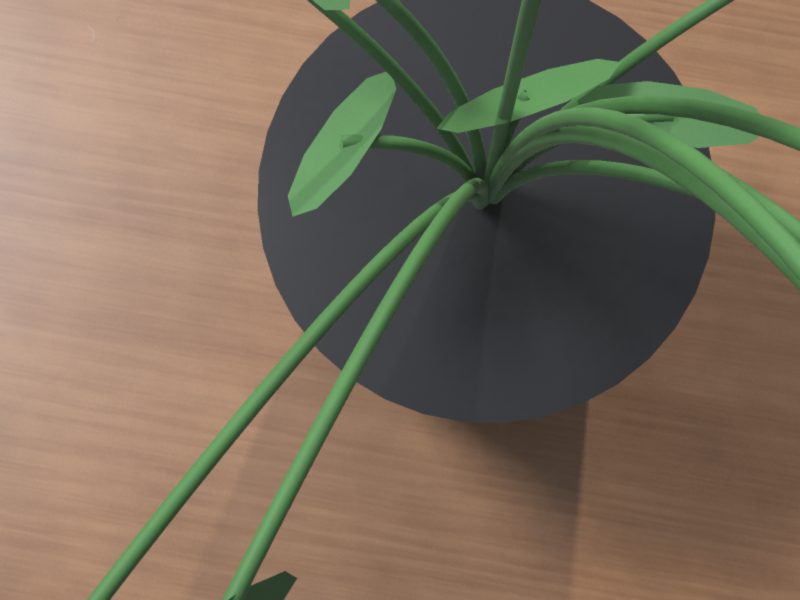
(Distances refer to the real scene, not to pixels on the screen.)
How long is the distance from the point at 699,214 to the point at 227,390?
21.9 cm

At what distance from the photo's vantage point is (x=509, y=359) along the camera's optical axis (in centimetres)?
53.9

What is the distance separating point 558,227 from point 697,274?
47 mm

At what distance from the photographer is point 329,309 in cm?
39.6

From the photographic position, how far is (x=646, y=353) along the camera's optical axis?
1.769ft

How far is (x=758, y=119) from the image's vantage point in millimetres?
314

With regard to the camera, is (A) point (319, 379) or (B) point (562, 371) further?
(A) point (319, 379)

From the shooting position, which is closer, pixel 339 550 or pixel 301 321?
pixel 301 321

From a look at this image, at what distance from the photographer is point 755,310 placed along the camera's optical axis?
678mm

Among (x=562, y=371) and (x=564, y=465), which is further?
(x=564, y=465)

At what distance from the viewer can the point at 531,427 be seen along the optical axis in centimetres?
67.0

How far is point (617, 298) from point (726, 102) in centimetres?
10.5

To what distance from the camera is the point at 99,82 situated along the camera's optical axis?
2.276 ft

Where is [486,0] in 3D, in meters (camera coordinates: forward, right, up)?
(0.559, 0.029, 0.100)

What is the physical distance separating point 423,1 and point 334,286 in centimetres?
10.1

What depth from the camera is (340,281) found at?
543mm

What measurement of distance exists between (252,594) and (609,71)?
0.594 feet

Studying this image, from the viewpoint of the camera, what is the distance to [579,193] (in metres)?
0.55

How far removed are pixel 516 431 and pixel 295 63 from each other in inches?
6.97

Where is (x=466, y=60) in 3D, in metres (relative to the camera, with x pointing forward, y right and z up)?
(0.555, 0.022, 0.079)

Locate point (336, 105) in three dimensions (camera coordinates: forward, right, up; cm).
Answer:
(55.3, -2.1, 6.4)
